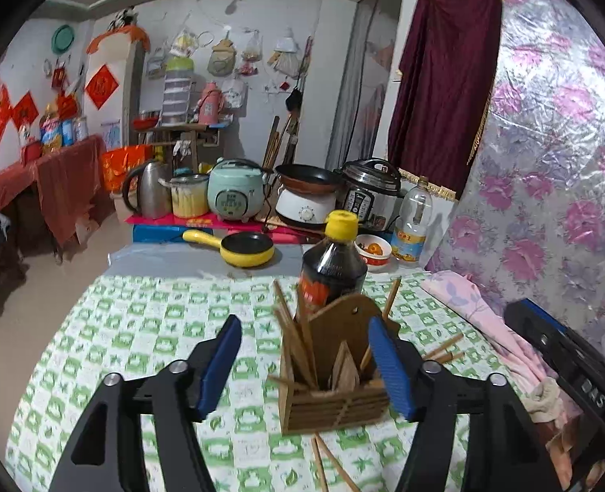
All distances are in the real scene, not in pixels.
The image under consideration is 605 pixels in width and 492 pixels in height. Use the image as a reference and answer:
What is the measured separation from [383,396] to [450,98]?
870 mm

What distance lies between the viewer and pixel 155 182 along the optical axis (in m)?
0.78

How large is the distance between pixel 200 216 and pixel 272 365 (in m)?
0.69

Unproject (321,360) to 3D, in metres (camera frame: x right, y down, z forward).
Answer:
(0.022, 0.135, 0.265)

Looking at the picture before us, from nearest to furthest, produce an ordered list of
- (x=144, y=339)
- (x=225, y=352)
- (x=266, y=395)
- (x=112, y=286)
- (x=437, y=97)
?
(x=225, y=352), (x=266, y=395), (x=144, y=339), (x=112, y=286), (x=437, y=97)

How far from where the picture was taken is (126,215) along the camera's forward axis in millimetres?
1538

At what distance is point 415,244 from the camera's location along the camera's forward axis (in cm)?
69.3

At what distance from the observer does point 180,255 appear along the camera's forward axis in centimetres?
64.5

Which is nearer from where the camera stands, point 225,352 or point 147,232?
point 225,352

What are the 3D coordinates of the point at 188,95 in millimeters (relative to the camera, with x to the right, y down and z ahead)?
(-927, -1231, 1550)

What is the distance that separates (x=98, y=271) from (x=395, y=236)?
5.280 feet

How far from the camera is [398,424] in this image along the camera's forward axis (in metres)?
0.27

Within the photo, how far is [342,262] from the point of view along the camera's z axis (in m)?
0.25

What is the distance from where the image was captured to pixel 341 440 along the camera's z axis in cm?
25.1

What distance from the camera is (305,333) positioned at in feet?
0.79

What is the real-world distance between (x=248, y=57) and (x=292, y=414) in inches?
95.78

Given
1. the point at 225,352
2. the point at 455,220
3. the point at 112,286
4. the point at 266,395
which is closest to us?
the point at 225,352

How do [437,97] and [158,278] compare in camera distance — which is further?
[437,97]

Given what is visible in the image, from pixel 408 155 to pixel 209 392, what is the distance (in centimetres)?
105.2

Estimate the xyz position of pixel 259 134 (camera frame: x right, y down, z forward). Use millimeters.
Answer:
(-412, -1066, 2127)

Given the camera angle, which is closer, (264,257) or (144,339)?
(144,339)

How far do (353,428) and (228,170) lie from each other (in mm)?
822

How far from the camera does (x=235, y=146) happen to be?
2.15 m
